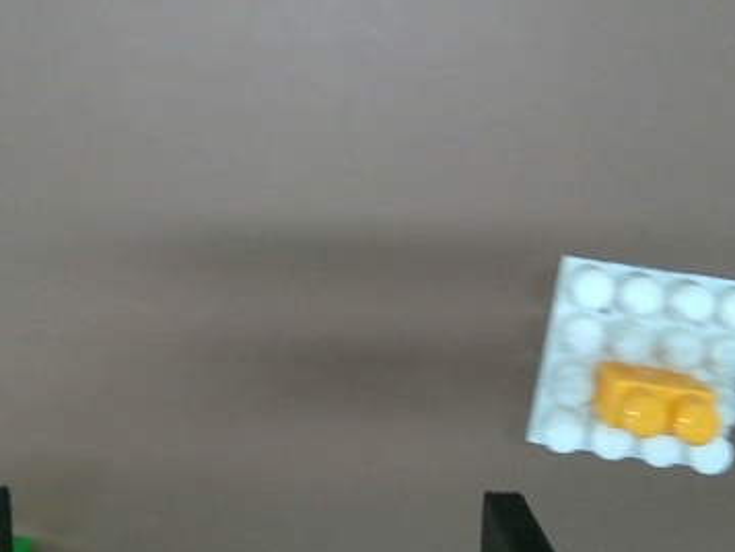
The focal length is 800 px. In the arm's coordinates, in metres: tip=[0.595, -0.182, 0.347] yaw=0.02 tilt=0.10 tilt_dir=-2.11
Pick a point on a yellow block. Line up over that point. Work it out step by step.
Yellow block: pixel (649, 402)
Spot straight below the gripper: (312, 210)
Error right in the image ≈ 0.199 m
Error up in the image ≈ -0.107 m
Image right, in the arm's axes = (cos(yaw), sin(yaw)) = (cos(0.02), sin(0.02)) = (1.000, 0.020)
Image up, in the arm's axes = (-sin(yaw), cos(yaw)) = (-0.020, 1.000)
Move = error right × image right + error up × image up = 0.199 × (1.000, 0.020) + (-0.107) × (-0.020, 1.000) = (0.201, -0.103) m
Goal = tip + move = (0.595, -0.182) + (0.201, -0.103) = (0.796, -0.285) m
Length of the move = √(0.201² + (-0.103)²) = 0.226 m
Lined up to begin with (within 0.02 m)? 0.226 ≥ 0.02, so no
